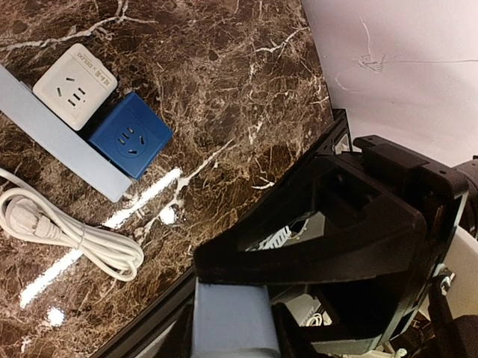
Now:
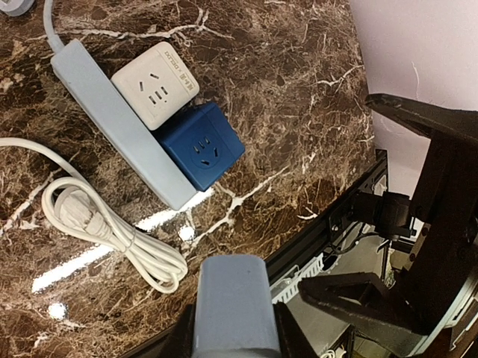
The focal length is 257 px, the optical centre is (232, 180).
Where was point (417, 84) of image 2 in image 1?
[368, 38]
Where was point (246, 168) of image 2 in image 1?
[187, 148]
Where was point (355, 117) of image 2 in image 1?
[303, 80]
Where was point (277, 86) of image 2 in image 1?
[210, 61]
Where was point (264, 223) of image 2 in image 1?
[216, 199]
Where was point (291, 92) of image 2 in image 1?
[227, 64]
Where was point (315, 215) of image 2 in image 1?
[272, 183]
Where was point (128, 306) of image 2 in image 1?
[96, 298]
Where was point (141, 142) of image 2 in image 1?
[69, 144]
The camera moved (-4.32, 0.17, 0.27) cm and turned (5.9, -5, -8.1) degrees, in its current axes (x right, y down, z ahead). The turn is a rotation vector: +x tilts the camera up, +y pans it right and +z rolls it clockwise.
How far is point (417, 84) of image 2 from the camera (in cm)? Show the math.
Same point in image 1: (368, 38)
Lens distortion: too large to triangulate
Estimated depth ≈ 44.9 cm
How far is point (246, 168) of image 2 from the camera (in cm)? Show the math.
Same point in image 1: (187, 148)
Lens distortion: small
With the camera's turn undone = (187, 148) rotated by (-5.9, 5, 8.1) degrees = (213, 170)
Parallax in x = 213 - 246 = -33 px
Pixels from centre = 213 - 232 = -19 px
Depth = (focal length × move right - pixels from centre × move ahead) / parallax = (257 × (-4.32) - (-19) × 0.27) / (-33) = (-1110.24 - (-5.13)) / (-33) = -1105.11 / (-33) = 33.5 cm
